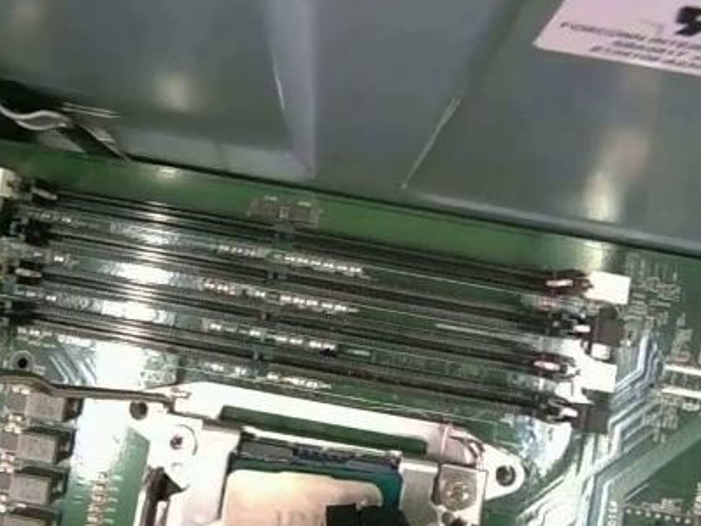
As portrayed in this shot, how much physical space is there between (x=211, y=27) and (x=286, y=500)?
0.11 meters

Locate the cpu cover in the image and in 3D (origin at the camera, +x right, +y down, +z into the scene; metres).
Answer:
(172, 497), at (-0.044, 0.057, 0.168)

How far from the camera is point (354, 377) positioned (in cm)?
17.6

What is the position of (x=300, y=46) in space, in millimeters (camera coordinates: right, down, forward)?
(-7, -29, 93)

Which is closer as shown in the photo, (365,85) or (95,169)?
(365,85)

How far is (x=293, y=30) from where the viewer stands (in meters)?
0.09

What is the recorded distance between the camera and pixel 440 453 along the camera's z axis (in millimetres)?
174

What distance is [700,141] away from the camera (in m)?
0.10

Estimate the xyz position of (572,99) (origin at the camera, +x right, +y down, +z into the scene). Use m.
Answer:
(0.030, -0.022, 0.095)

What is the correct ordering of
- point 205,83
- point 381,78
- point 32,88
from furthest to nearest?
point 32,88 > point 205,83 > point 381,78

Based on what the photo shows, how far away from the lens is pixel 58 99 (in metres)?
0.15

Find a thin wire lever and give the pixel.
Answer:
(102, 393)

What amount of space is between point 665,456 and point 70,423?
0.15 m

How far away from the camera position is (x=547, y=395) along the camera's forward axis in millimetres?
175

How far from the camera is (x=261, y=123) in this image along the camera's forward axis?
5.73 inches

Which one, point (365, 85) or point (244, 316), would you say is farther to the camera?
point (244, 316)

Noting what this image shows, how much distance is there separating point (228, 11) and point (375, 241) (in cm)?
9.2

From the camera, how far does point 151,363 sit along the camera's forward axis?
175mm

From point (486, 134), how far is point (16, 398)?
134 mm
